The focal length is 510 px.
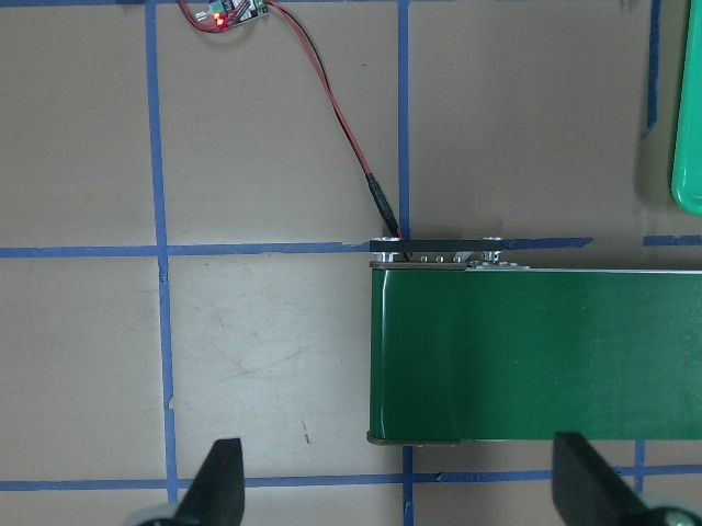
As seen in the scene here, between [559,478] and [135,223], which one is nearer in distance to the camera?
[559,478]

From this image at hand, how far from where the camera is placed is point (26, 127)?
48.9 cm

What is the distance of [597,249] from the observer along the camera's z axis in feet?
1.664

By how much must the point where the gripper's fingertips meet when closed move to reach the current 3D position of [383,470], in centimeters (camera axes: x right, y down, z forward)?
(1.8, 15.4, 36.1)

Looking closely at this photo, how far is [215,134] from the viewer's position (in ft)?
1.614

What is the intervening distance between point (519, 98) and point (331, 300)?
0.270 metres

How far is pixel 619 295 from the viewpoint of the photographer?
17.32 inches

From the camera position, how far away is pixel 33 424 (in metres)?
0.512

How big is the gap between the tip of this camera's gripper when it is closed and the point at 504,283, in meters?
0.302

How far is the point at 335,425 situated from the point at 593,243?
0.318 meters

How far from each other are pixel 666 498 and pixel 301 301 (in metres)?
0.432

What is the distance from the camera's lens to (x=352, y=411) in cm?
51.6

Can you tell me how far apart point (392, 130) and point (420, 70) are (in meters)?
0.063

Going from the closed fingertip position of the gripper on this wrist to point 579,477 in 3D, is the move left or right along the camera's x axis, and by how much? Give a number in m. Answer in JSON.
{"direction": "right", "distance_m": 0.044}

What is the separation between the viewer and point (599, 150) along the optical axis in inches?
19.68

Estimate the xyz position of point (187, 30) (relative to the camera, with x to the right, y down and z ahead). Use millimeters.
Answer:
(-159, -224, 484)

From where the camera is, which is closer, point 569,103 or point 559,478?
point 559,478

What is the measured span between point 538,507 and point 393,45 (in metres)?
0.490

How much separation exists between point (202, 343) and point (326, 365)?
0.126 meters

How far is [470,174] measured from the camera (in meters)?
0.499

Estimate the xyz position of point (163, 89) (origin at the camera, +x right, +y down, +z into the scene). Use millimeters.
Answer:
(-182, -169, 488)

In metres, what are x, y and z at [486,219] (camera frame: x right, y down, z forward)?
(0.131, -0.045, 0.503)

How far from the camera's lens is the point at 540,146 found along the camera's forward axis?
1.636 feet

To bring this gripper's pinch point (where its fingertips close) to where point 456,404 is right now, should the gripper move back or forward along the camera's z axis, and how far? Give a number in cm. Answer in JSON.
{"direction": "forward", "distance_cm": 28.1}
